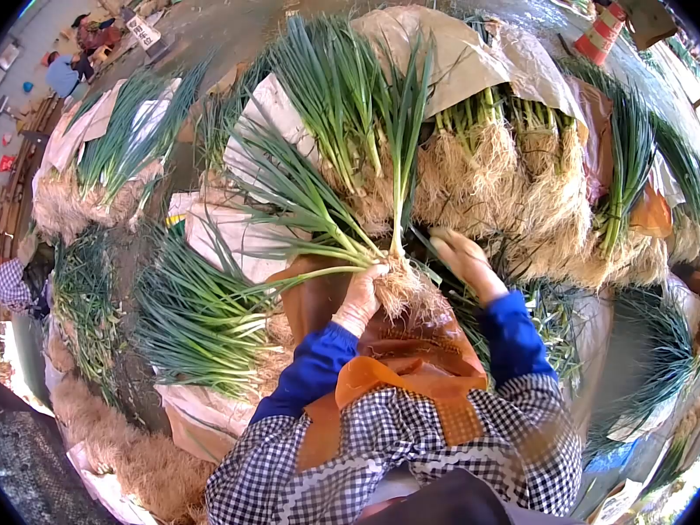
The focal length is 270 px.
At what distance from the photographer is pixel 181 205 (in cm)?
106.0

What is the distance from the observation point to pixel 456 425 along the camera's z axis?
23.5 centimetres

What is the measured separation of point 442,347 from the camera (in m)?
0.51

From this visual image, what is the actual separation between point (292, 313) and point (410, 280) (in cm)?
27.5

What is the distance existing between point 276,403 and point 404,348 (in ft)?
0.89

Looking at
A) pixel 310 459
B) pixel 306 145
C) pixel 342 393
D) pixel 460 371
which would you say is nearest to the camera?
pixel 310 459

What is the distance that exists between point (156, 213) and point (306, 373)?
1201mm

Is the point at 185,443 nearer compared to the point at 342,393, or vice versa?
the point at 342,393

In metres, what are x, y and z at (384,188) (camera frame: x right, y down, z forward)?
(0.071, -0.153, 0.537)

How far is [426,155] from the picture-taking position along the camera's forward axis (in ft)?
1.70

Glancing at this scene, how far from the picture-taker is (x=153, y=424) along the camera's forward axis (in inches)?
38.83

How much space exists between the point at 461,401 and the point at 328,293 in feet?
1.19

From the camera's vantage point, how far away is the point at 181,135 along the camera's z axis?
3.592 ft

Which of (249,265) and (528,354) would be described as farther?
(249,265)

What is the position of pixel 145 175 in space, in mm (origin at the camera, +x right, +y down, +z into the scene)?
(-1122, -480, 1097)

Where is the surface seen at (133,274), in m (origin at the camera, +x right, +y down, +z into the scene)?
(-1.135, 0.060, 1.067)

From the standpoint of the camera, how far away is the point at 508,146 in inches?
15.98

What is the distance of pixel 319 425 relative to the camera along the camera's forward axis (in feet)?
0.89

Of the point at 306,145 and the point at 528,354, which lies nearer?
the point at 528,354

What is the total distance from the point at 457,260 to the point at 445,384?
0.733 feet

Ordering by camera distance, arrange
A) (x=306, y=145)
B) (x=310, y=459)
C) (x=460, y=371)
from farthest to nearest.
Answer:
(x=306, y=145) > (x=460, y=371) > (x=310, y=459)

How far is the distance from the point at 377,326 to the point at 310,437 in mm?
304

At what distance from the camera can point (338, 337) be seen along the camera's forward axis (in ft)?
1.50
